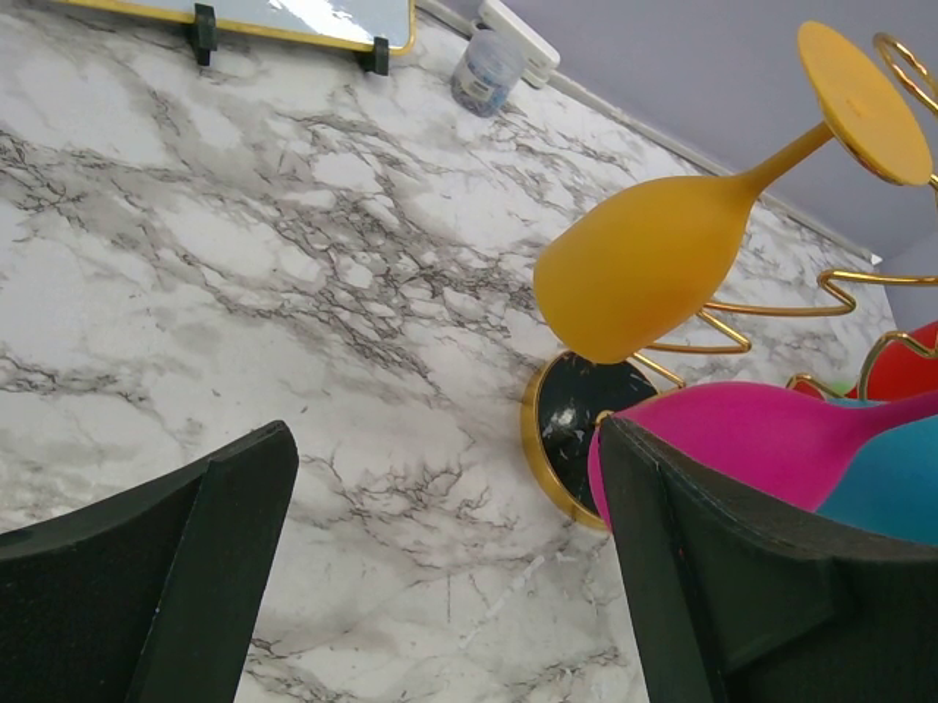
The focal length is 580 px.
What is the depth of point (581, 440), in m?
0.456
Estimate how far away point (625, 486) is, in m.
0.127
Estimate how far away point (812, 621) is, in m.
0.059
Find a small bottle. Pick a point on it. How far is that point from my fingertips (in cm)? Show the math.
Where the fingertips would meet: at (446, 430), depth: about 14.9 cm
Small bottle: at (490, 69), depth: about 54.4 cm
Forward = object depth - fingertip depth = 54.4 - 14.9 = 39.5 cm
Right of the fingertips: about 2.2 cm
Down from the fingertips: about -29.4 cm
Distance = sqrt(forward^2 + right^2 + down^2) = sqrt(39.5^2 + 2.2^2 + (-29.4)^2) = 49.3 cm
